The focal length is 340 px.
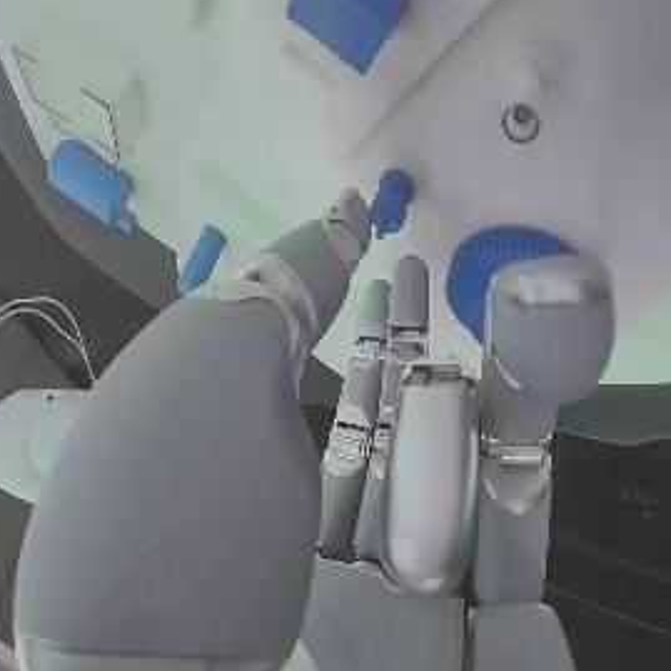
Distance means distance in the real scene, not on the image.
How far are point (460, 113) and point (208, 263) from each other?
155 millimetres

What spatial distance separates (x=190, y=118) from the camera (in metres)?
0.140

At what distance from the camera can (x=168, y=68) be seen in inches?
4.60

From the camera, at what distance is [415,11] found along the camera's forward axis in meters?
0.069

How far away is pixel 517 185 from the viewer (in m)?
0.101

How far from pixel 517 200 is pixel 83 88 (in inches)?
7.27

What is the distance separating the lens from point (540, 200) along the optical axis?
100 mm

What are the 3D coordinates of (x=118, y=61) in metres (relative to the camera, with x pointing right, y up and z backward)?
(-0.096, 0.106, -0.118)

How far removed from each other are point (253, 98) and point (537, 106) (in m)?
0.098

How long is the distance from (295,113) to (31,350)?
1.308m

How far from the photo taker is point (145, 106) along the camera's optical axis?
143mm

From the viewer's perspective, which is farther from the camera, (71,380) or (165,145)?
(71,380)

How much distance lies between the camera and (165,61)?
0.113m

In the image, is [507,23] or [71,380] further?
[71,380]

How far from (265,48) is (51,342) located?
1.235 metres

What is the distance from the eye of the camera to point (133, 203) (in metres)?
0.256

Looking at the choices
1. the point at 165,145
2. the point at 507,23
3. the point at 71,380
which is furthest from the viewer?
the point at 71,380

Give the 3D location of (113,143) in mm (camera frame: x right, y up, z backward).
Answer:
(-114, 84, -144)

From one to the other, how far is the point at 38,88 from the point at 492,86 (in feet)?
0.698

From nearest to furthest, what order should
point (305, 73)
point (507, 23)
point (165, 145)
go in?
1. point (507, 23)
2. point (305, 73)
3. point (165, 145)

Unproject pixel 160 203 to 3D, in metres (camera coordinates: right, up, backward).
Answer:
(-0.132, 0.084, -0.231)

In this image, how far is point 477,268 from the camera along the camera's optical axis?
0.125m

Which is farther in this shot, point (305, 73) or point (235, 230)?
point (235, 230)
